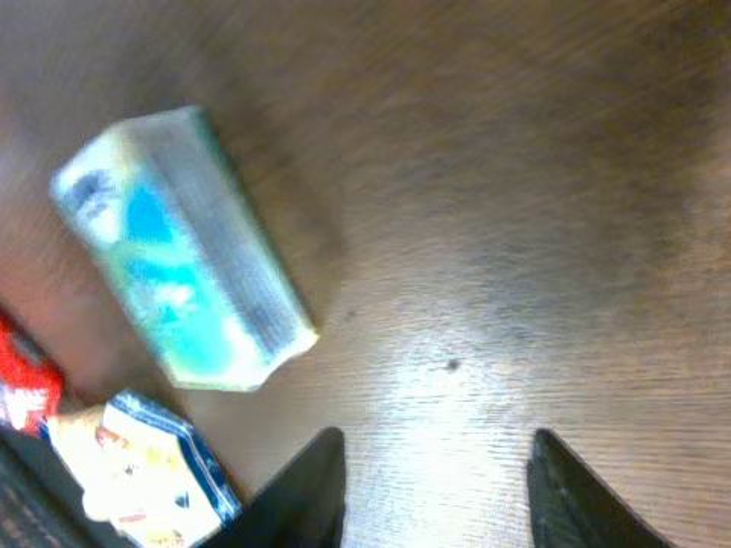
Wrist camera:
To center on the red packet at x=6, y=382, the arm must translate left.
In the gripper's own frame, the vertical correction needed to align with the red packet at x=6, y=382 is 15.7 centimeters down.
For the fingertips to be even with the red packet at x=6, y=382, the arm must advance 22.6 centimeters.
